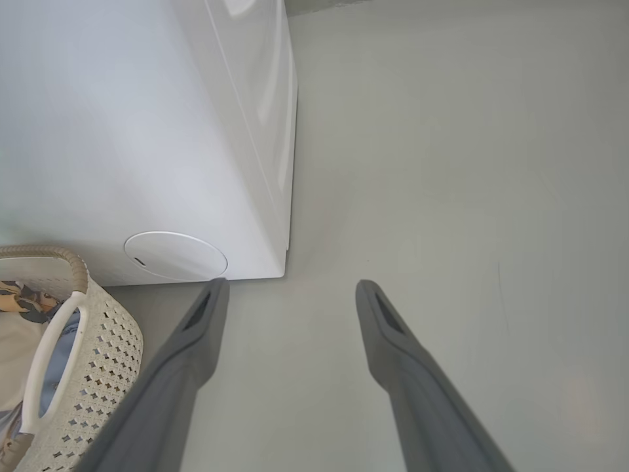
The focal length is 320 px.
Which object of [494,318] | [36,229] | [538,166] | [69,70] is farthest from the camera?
[538,166]

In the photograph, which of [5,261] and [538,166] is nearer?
[5,261]

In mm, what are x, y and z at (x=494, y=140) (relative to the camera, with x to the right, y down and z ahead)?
(252, -133, 468)

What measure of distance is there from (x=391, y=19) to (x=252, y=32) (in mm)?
541

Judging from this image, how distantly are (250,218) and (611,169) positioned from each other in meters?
0.453

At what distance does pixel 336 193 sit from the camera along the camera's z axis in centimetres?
45.2

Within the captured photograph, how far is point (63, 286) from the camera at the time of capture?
332mm

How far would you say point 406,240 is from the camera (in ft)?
1.316

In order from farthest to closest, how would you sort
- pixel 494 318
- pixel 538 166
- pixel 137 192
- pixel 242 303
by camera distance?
pixel 538 166 > pixel 242 303 > pixel 494 318 > pixel 137 192

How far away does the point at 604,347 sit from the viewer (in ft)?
1.024

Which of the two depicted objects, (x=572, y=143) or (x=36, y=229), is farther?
(x=572, y=143)

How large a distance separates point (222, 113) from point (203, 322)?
0.161 metres

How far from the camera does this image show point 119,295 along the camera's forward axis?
398 millimetres

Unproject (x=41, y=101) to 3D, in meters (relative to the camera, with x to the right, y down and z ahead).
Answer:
(-0.161, -0.080, 0.170)

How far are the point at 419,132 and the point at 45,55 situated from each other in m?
0.462

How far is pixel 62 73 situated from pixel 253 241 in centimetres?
18.9

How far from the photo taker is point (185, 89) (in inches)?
6.74

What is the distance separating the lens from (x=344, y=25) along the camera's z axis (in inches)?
27.76

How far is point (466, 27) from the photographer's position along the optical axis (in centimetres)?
63.2

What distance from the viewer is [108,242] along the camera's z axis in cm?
29.8

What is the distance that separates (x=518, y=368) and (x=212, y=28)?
374 mm

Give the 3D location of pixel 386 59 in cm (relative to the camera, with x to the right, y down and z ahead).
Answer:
(13.5, -33.0, 60.9)

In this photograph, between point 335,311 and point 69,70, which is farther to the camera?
point 335,311
